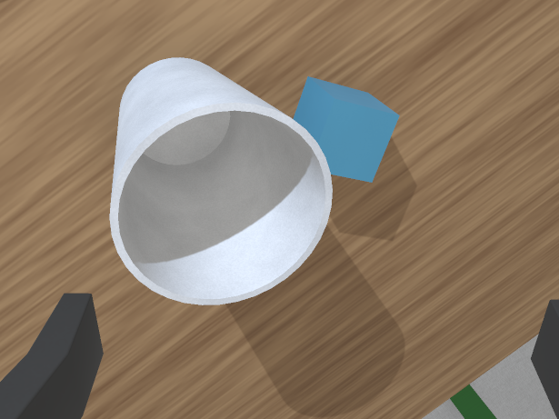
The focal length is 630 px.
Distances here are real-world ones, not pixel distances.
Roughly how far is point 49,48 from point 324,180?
15.2 centimetres

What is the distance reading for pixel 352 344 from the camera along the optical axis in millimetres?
455

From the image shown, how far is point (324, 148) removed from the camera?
0.326 meters

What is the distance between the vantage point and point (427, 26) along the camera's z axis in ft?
1.165

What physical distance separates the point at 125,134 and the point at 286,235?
8.0 cm

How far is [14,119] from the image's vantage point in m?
0.310

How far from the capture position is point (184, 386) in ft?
1.393

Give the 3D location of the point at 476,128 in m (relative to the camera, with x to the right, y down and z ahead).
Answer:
(0.125, -0.051, 0.399)

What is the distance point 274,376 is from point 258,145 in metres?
0.203

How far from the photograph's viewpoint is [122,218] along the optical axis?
245mm

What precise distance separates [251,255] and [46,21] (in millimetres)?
146

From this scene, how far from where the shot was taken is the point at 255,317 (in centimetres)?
41.6

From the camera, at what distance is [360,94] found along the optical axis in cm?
34.8

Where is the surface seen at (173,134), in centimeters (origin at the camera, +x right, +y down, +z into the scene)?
(-5.7, -4.0, 33.5)
